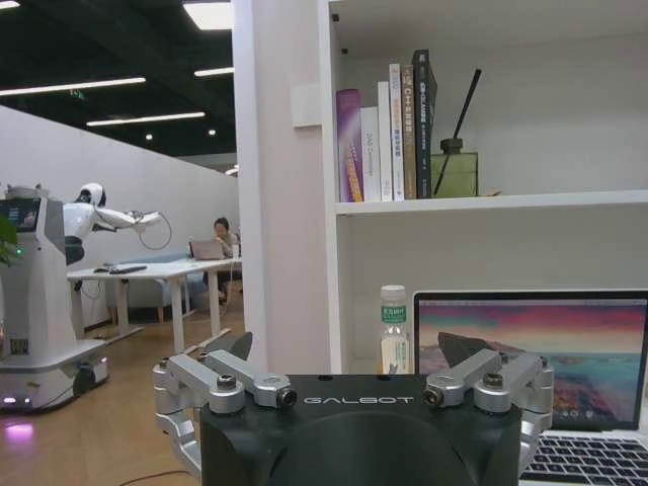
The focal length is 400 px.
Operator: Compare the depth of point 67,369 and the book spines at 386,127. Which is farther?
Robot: Point 67,369
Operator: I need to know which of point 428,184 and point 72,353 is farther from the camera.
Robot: Point 72,353
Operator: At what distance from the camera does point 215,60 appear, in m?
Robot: 5.710 m
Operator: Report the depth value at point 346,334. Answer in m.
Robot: 0.761 m
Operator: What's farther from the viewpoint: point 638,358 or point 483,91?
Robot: Point 483,91
